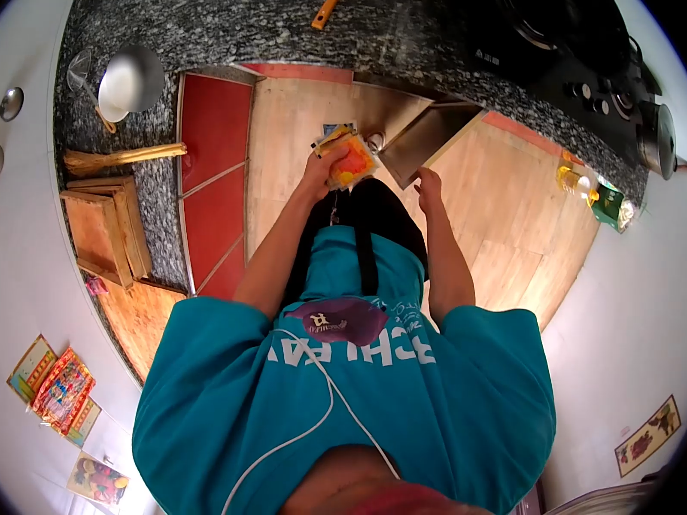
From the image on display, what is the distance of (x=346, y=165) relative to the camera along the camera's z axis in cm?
49.3

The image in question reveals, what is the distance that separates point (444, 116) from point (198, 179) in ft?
4.236

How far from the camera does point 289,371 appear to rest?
0.816 feet

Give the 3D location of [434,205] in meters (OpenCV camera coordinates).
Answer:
(0.199, -0.112, 0.542)

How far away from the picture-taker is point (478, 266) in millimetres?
1481

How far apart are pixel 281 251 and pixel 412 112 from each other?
1032mm

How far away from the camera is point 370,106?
108.9cm

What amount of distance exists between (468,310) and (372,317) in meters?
0.150

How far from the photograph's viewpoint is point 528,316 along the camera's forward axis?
0.307 metres

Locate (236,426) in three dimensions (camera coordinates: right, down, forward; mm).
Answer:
(-88, 145, 176)

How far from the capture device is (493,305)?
1600mm

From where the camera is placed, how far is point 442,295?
411 millimetres

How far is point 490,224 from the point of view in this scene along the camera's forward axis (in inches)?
53.17

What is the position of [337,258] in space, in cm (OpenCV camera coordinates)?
(-1.0, 0.2, 47.2)

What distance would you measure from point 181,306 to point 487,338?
0.412 m

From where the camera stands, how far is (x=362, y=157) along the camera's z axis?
0.487 m

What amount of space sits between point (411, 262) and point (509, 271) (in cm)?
134.8

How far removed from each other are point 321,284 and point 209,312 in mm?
193
